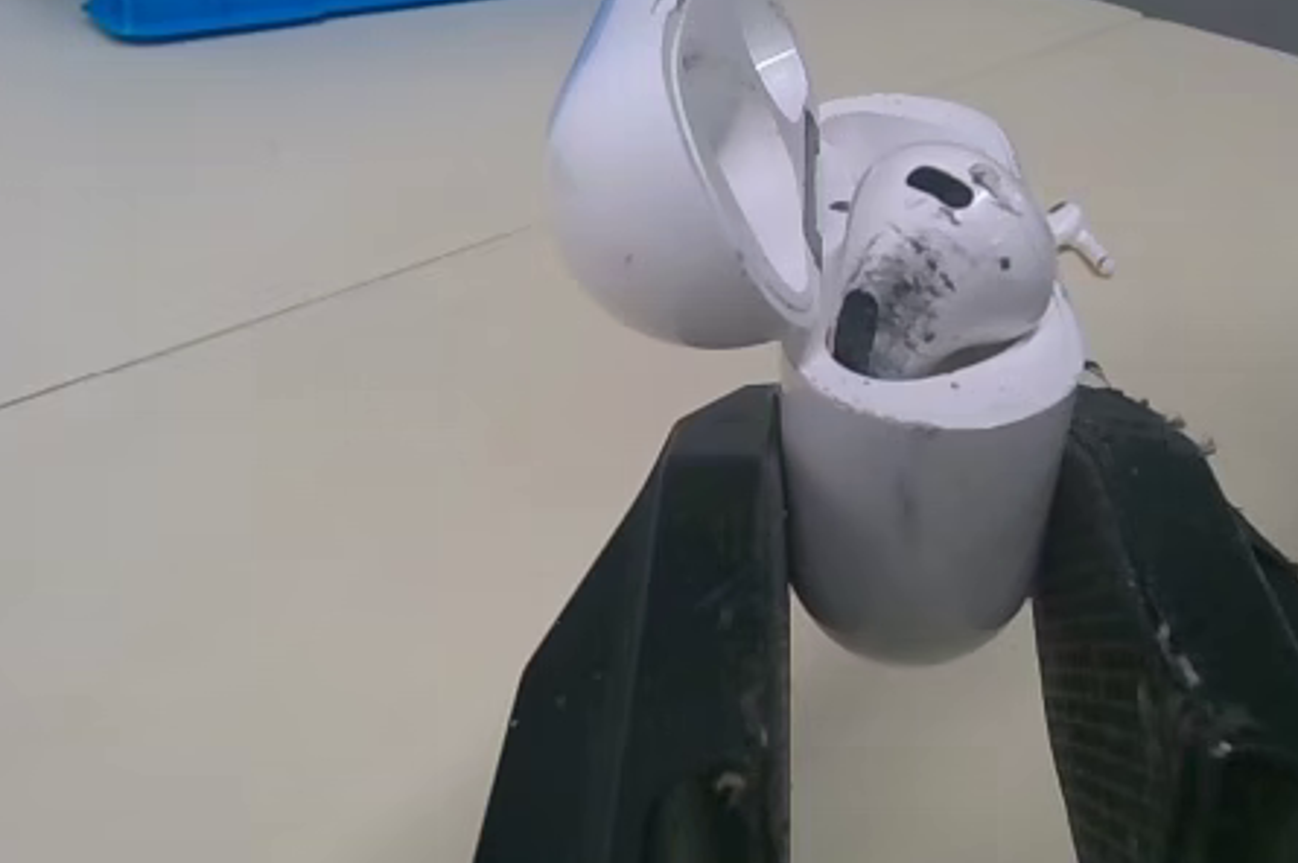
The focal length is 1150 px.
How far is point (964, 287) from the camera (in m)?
0.071
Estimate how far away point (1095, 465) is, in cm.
7.4
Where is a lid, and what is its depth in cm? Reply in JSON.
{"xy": [684, 123], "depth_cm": 6.7}
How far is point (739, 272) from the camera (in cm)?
6.9
